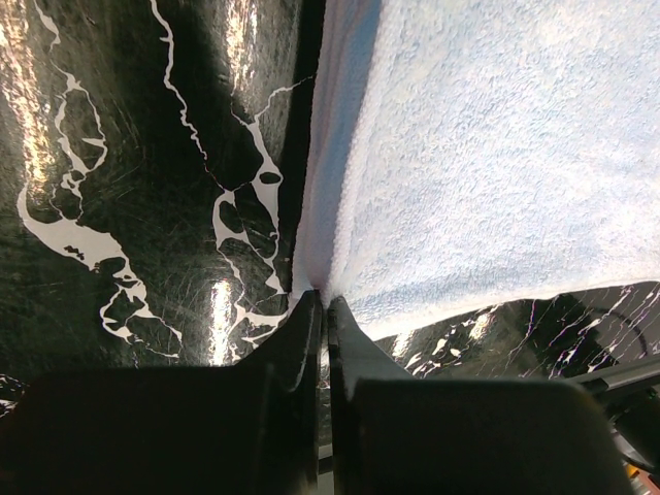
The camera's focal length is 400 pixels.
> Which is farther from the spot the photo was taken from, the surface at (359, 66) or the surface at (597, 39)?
The surface at (597, 39)
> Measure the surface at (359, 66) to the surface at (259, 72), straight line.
Approx. 0.029 m
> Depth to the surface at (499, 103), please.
Approx. 0.146 m
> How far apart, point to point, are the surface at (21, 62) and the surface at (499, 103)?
Approx. 0.146 m
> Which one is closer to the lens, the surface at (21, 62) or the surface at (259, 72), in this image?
The surface at (21, 62)
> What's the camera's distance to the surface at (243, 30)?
Approx. 0.109 m
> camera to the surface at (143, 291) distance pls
Approx. 0.147 m
